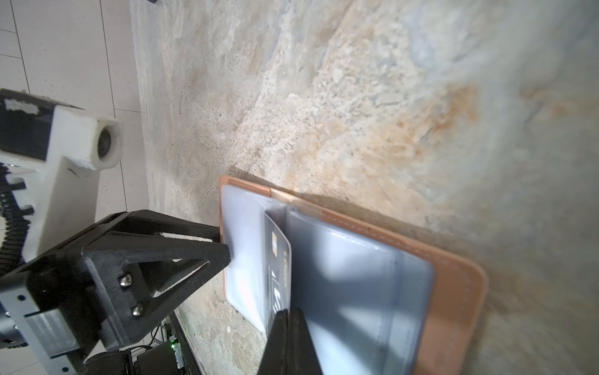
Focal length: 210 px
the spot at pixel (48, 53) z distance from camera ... 16 inches
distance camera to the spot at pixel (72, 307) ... 5 inches
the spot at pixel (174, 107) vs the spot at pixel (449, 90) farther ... the spot at pixel (174, 107)
